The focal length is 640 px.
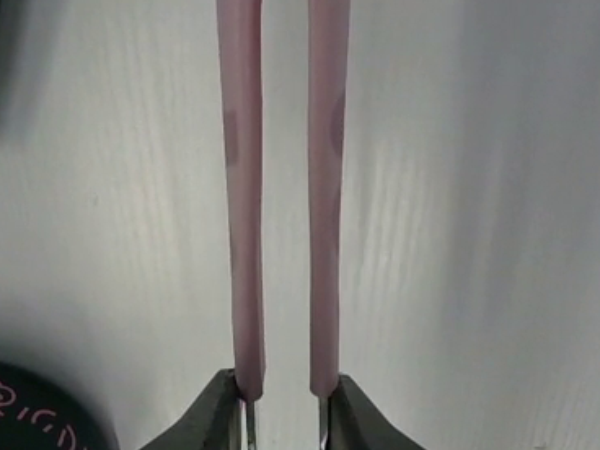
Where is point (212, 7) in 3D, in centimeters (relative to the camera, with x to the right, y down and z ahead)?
(-2.8, -6.9, 21.1)

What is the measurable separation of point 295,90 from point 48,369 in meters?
0.176

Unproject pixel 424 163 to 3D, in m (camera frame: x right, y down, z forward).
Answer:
(0.042, -0.020, 0.222)

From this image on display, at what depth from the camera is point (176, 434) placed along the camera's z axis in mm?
98

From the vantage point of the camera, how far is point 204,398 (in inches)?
4.53

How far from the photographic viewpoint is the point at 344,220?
0.236m

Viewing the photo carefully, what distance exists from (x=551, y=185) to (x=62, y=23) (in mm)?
173

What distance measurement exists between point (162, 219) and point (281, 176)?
5.1 cm

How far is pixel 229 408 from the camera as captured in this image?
11.2cm

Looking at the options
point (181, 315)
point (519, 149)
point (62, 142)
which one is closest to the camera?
point (519, 149)

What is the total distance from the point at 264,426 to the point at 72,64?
171 mm

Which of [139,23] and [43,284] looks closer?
[139,23]

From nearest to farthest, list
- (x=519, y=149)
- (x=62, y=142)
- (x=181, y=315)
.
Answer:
(x=519, y=149), (x=62, y=142), (x=181, y=315)

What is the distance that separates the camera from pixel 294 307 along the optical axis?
10.04 inches

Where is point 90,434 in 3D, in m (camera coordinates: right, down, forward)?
(-0.098, 0.098, 0.287)

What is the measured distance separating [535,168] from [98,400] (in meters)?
0.216

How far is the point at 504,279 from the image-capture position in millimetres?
236

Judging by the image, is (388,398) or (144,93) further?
(388,398)

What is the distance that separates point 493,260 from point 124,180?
14.0 cm

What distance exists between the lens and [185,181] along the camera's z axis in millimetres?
239

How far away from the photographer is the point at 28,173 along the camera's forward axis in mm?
247

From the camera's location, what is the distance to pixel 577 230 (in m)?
0.224
